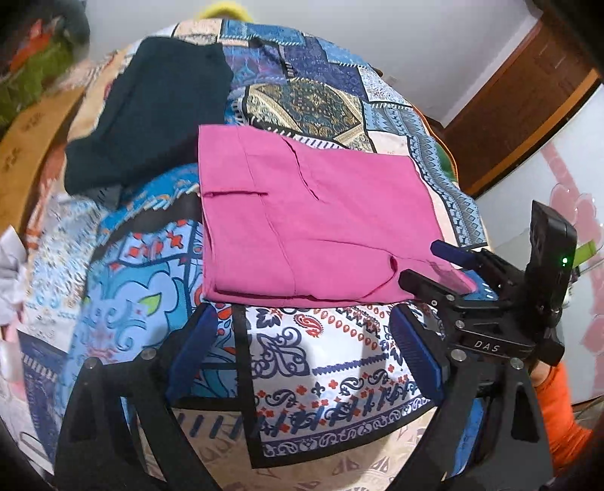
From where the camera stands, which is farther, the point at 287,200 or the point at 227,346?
the point at 287,200

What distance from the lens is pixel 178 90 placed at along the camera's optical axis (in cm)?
25.5

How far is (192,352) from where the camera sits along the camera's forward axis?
3.04 inches

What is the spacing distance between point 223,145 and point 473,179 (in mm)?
2186

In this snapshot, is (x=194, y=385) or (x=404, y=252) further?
(x=404, y=252)

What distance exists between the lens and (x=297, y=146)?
9.66 inches

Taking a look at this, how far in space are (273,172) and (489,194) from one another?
1470 mm

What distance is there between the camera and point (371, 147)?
1.270 ft

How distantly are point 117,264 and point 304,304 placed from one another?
13.7 cm

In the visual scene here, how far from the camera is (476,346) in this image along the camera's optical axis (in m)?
0.113

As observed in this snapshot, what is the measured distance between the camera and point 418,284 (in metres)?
0.165

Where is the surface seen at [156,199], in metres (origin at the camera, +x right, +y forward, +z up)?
(-0.133, 0.179, 0.040)

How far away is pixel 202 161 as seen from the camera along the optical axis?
0.169 m

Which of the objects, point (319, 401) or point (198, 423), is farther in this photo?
point (319, 401)

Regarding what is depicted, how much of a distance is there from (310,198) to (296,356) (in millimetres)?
130

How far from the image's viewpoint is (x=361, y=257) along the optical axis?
16.9 centimetres

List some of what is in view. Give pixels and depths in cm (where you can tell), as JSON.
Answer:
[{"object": "pink pants", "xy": [302, 222], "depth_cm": 16.8}, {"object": "folded dark garment", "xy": [151, 117], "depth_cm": 23.3}, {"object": "patterned bedspread", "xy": [314, 370], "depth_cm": 10.8}, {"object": "brown door", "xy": [528, 105]}]

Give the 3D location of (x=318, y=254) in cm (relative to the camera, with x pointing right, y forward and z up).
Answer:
(1.0, 15.2, -0.7)
